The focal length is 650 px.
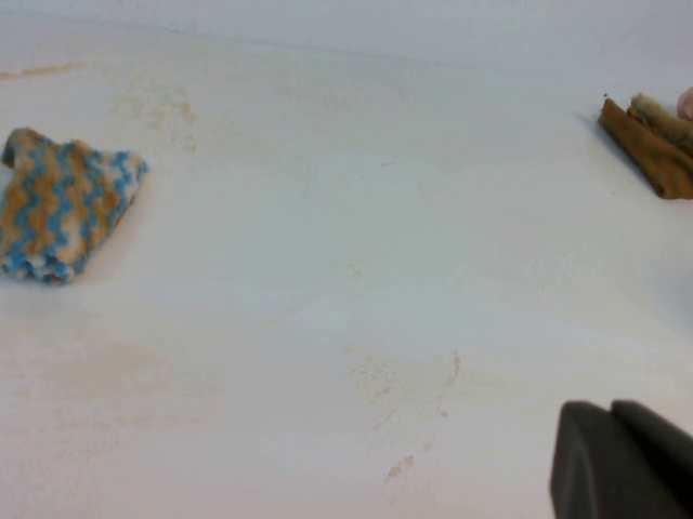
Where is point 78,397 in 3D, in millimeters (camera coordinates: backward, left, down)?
(-263, 103, 52)

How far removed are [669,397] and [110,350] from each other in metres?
0.25

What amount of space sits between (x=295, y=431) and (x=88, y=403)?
83mm

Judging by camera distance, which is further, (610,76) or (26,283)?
(610,76)

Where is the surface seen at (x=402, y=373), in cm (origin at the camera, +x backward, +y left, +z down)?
(-28.8, -2.8, 4.7)

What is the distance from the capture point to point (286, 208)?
1.208 ft

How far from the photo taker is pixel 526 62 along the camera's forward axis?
53.4 cm

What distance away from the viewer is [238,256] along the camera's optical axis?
333mm

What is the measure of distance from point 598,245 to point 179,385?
0.793ft

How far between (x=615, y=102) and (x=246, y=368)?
383 mm

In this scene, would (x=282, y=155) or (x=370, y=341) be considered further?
(x=282, y=155)

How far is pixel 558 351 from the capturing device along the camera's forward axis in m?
0.31

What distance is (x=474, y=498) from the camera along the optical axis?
0.25 m

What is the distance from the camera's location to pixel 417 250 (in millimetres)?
351

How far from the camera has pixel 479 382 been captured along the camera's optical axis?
0.29 meters

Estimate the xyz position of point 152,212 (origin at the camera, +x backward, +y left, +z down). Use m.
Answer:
(-0.354, 0.100, -0.029)

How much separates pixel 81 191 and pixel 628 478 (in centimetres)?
29.8

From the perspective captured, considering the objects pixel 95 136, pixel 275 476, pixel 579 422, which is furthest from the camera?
pixel 95 136

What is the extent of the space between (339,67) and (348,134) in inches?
3.84

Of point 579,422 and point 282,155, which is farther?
point 282,155

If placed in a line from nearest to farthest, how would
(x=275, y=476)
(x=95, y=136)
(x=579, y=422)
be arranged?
(x=579, y=422), (x=275, y=476), (x=95, y=136)

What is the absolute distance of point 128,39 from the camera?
0.51 meters

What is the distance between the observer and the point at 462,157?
426mm
